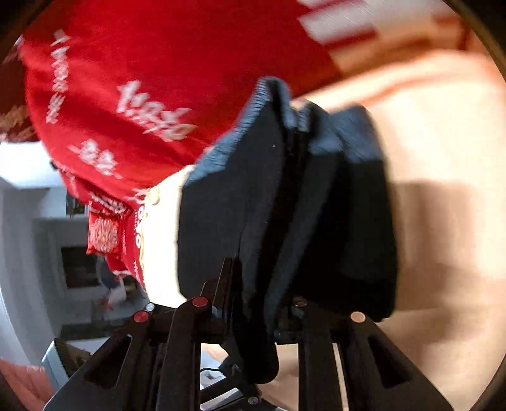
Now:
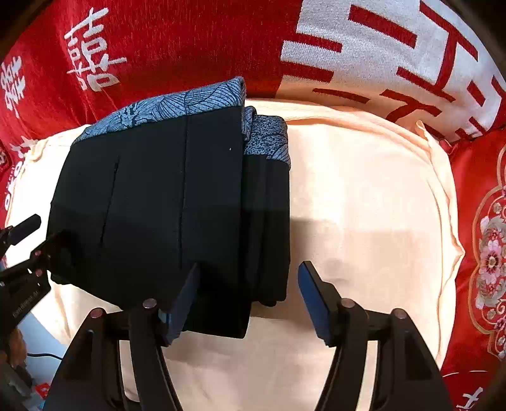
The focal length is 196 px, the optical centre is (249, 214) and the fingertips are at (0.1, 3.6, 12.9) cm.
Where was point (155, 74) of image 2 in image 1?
[221, 108]
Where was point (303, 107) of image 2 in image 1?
[374, 78]
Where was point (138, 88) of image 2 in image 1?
[217, 124]
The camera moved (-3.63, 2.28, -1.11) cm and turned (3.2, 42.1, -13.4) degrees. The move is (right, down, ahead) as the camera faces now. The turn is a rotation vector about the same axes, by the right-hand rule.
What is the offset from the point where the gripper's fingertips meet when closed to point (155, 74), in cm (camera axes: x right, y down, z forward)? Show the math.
Match in image 1: (221, 108)
Lens distortion: too large to triangulate
Depth ≈ 17.5 cm
Right of the camera ≈ -11.6 cm
Down from the camera ≈ -17.5 cm
From the fingertips = (right, down, depth) − fingertips = (-11.6, -17.5, 17.5) − (0.1, 3.6, 12.9) = (-11.7, -21.1, 4.6) cm
If I closed now, would that point be between the fingertips? no
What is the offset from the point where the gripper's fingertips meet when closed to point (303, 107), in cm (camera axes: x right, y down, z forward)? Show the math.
Match in image 1: (374, 78)
Lens distortion: too large to triangulate
Depth ≈ 20.8 cm
Right of the camera ≈ 6.7 cm
Down from the camera ≈ -13.3 cm
From the fingertips = (right, down, depth) − fingertips = (6.7, -13.3, 20.8) − (0.1, 3.6, 12.9) = (6.6, -16.9, 7.9) cm
If I closed now, would that point be between the fingertips? no
